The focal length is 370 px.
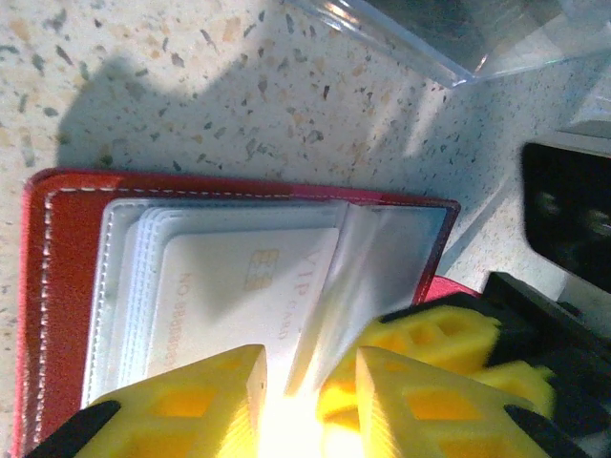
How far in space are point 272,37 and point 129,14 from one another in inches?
1.19

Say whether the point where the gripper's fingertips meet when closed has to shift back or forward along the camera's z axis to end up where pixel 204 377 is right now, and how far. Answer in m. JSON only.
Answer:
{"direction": "back", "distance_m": 0.021}

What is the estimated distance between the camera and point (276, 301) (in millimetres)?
105

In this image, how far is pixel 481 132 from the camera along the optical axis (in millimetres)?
165

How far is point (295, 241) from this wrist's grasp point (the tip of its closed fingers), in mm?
32

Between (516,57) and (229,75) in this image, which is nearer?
(229,75)

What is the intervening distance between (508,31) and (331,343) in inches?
5.55

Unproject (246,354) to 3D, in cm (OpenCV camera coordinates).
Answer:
(-1.3, 2.8, 8.2)

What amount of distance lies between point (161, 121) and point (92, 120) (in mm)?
13

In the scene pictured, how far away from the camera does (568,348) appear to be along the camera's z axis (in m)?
0.108

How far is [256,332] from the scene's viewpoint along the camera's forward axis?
4.14 inches

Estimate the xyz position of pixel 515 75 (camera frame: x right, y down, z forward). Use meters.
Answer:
(0.094, -0.068, 0.165)

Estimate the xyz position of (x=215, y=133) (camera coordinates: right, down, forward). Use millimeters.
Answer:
(-20, -21, 83)

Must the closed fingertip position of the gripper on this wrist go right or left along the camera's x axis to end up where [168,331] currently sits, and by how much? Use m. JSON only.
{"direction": "left", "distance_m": 0.032}

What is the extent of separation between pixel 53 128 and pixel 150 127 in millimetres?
16

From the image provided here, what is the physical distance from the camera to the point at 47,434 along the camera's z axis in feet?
0.265

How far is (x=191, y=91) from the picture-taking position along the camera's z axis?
0.248ft

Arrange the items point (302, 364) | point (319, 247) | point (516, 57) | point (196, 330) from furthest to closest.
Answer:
point (516, 57)
point (302, 364)
point (319, 247)
point (196, 330)

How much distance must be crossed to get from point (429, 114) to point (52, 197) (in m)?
0.118

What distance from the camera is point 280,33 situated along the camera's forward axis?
3.27 inches

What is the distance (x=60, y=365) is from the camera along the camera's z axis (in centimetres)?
7.6

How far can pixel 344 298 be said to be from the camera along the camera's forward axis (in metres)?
0.135

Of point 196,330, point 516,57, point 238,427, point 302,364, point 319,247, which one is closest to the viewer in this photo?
point 238,427

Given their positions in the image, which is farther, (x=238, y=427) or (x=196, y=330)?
(x=196, y=330)

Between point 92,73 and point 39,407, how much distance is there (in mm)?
68

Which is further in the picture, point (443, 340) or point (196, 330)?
point (443, 340)

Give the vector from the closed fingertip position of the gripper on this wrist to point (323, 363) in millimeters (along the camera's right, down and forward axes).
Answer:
(6, 18, 51)
